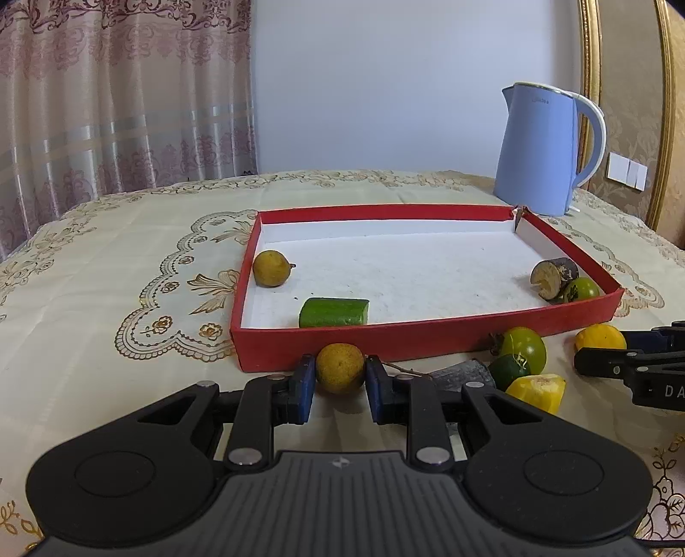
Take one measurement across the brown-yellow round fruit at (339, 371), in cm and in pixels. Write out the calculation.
True size ≈ 2.3 cm
Endpoints: (339, 343), (339, 393)
Size in pixels = 393 - 343 = 50 px
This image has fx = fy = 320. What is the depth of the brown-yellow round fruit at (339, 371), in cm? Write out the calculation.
Distance = focal length × true size / size in pixels = 320 × 2.3 / 50 = 14.7 cm
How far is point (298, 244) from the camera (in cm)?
32.7
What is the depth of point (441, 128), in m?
1.062
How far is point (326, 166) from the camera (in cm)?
125.0
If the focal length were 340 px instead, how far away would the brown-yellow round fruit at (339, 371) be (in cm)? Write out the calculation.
Distance = focal length × true size / size in pixels = 340 × 2.3 / 50 = 15.6 cm
